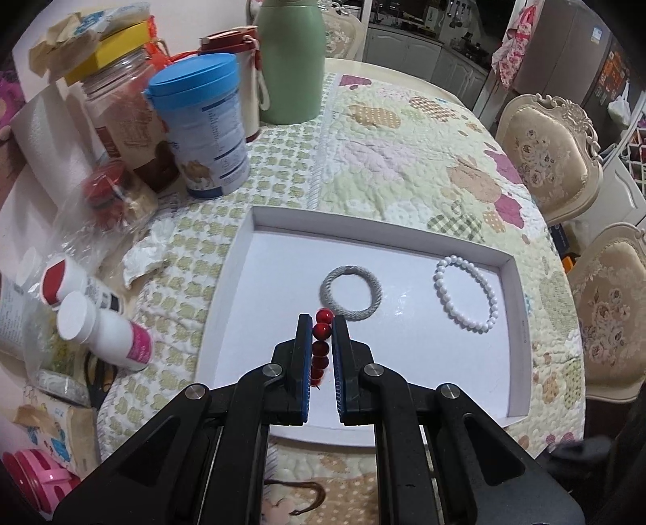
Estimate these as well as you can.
Input: How far from the camera would you say point <496, 99> is, in millimetres? Answer in a sentence.
Output: It's about 1301 mm away.
Input: Let me know the depth of point <148, 338>. Give it in millimetres. Answer in a sentence.
Output: The camera is 202 mm from point <148, 338>.
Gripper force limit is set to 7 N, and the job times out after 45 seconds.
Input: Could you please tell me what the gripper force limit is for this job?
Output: It is 7 N.
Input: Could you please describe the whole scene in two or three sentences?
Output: A black two-fingered gripper reaches over a dining table with a floral, quilted-looking cloth, holding a string of red beads above a shallow white tray with two bracelets in it. Bottles, jars and other household items are crowded along the left side of the table. Ornate upholstered chairs stand on the right, with kitchen cabinets in the background.
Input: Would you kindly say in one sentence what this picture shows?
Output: The picture shows a gripper holding red beads over a white tray of bracelets on a cluttered dining table.
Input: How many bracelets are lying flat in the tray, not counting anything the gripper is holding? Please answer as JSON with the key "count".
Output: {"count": 2}
